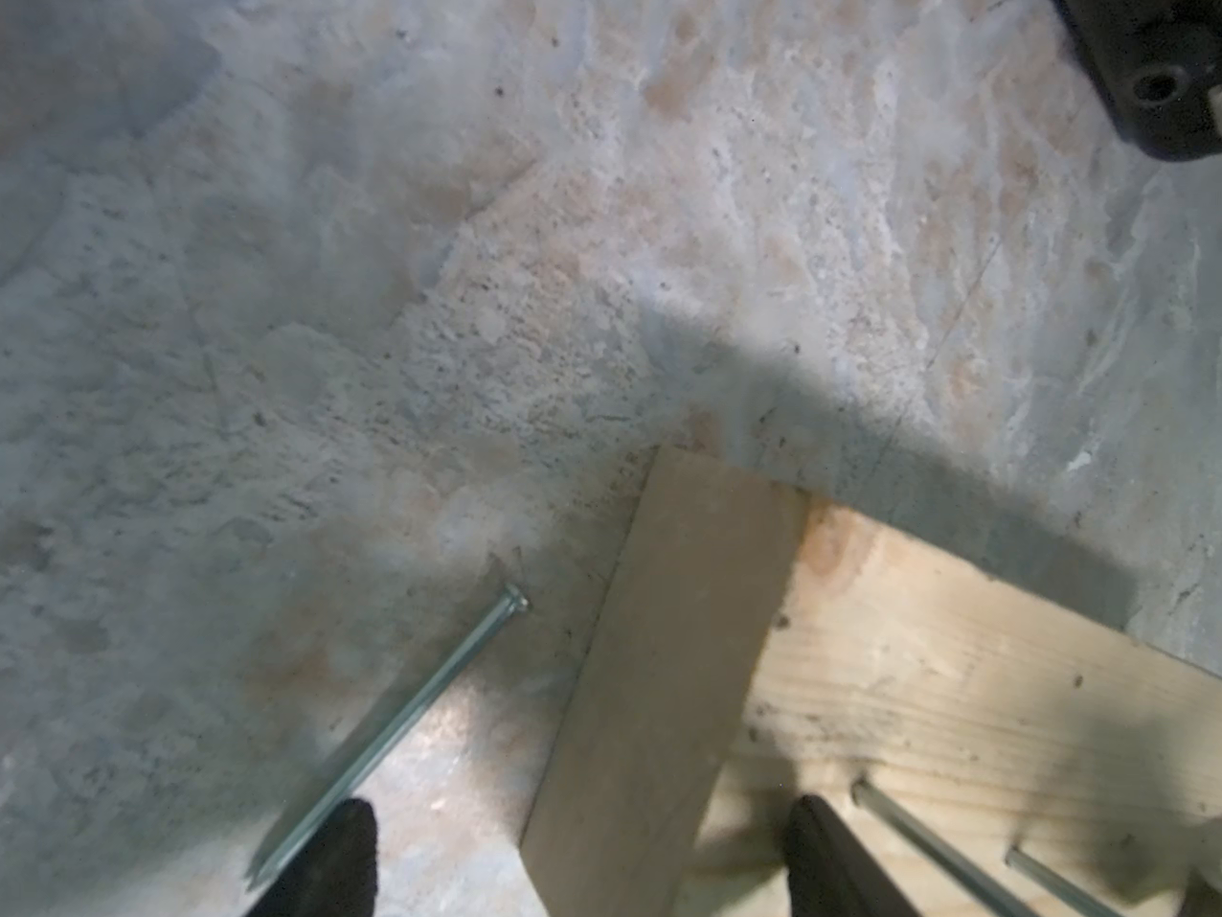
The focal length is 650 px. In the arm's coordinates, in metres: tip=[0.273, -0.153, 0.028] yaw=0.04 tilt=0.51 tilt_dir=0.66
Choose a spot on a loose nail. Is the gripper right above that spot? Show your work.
Loose nail: at (398, 725)
Going straight down, the gripper lands at: (525, 734)
Gap right in the picture ≈ -0.022 m
Gap up in the picture ≈ 0.007 m
Picture right, in the arm's axes = (cos(yaw), sin(yaw)) = (cos(0.04), sin(0.04)) = (0.999, 0.040)
Picture up, in the arm's axes = (-sin(yaw), cos(yaw)) = (-0.040, 0.999)
Move = gap right × picture right + gap up × picture up = -0.022 × (0.999, 0.040) + 0.007 × (-0.040, 0.999) = (-0.022, 0.006) m
New position = tip + move = (0.273, -0.153) + (-0.022, 0.006) = (0.251, -0.147) m
Distance to move = √((-0.022)² + 0.006²) = 0.023 m
Lined up (within 0.02 m)? 0.023 ≥ 0.02, so no
